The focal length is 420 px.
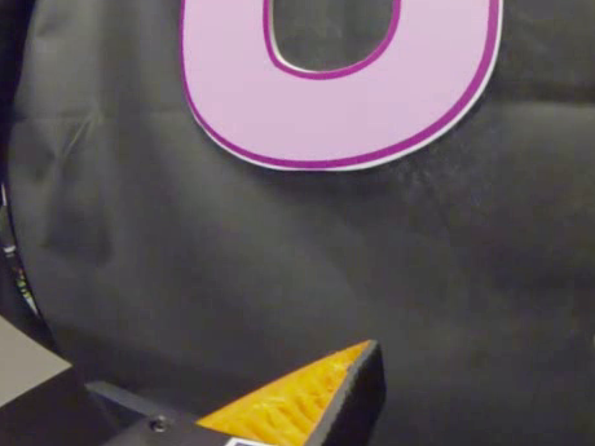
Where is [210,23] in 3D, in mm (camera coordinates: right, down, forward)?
(-94, -182, 325)

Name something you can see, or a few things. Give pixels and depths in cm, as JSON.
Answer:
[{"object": "black cloth wall", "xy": [492, 228], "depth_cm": 25.5}]

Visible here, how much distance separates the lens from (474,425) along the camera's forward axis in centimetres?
32.4

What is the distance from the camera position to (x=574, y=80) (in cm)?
19.5

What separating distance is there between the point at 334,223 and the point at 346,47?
14.4 centimetres

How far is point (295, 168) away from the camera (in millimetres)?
311

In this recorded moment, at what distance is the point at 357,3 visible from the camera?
0.832 ft

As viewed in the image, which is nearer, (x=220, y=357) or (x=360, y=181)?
(x=360, y=181)

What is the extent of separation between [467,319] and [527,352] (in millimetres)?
56

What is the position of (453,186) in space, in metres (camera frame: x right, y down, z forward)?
(0.100, -0.027, 0.259)

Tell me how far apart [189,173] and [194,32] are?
0.14m

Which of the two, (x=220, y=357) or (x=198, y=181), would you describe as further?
(x=220, y=357)

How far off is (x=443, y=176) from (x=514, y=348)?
0.16 m

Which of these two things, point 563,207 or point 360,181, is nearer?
point 563,207

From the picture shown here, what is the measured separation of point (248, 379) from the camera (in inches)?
17.08

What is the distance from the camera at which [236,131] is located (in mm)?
337

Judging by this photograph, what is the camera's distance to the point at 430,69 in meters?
0.24

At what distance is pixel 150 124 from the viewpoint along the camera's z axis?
15.66 inches
